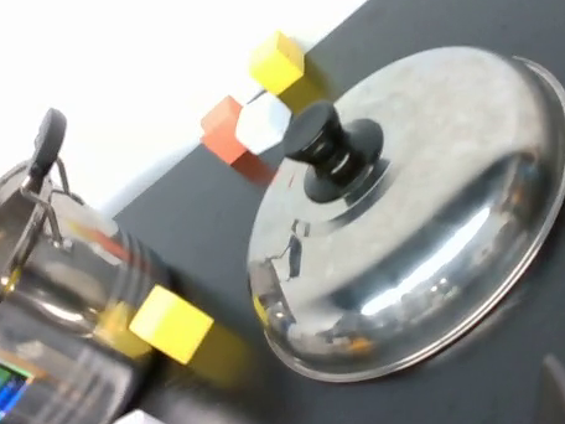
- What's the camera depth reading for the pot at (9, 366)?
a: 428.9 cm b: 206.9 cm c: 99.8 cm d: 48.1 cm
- d
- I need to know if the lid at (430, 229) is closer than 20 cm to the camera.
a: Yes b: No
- b
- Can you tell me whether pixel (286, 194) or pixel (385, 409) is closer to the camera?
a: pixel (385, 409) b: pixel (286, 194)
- a
